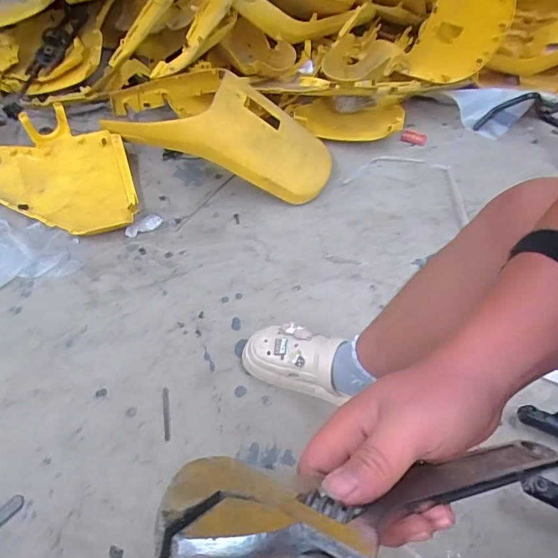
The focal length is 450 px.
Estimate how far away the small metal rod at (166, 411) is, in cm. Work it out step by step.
Edge pixels: (165, 387), (167, 441)
Real span ≈ 9.7 cm
Apparent span = √((167 - 165)² + (441 - 387)²) = 54 px
Distance = focal length × real span / apparent span = 450 × 9.7 / 54 = 80.8 cm
